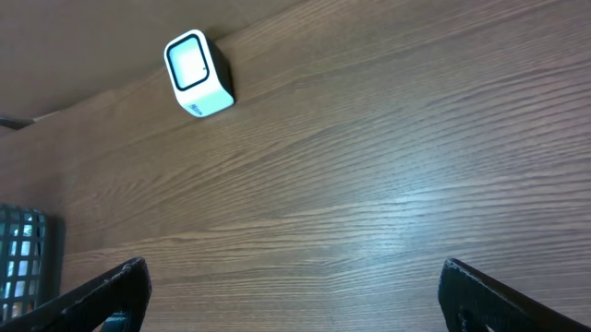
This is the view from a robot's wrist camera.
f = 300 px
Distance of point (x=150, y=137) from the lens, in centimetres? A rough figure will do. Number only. 62
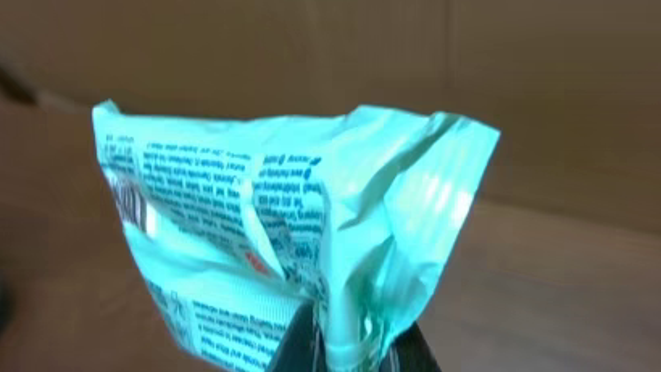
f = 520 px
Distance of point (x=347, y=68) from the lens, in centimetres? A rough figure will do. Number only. 56
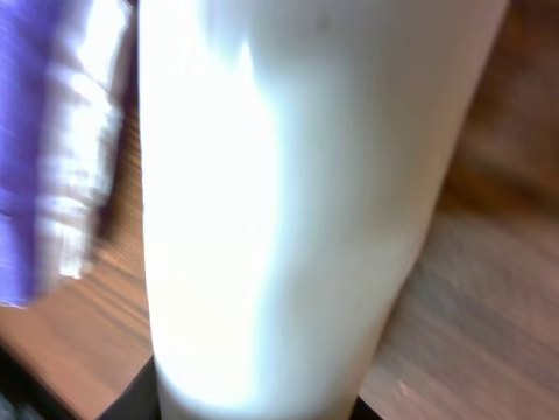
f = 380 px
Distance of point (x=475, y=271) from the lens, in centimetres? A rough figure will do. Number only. 11
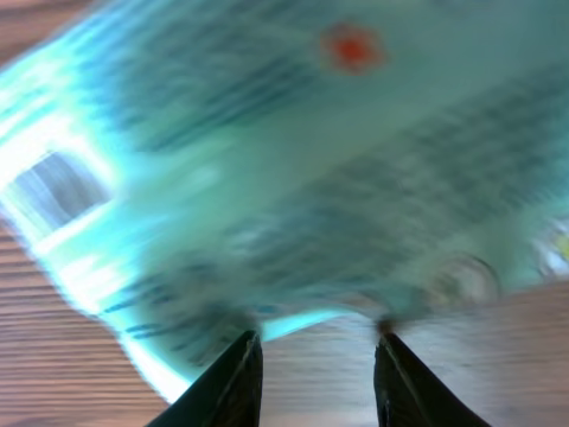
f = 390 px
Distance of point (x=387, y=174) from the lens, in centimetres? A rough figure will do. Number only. 8
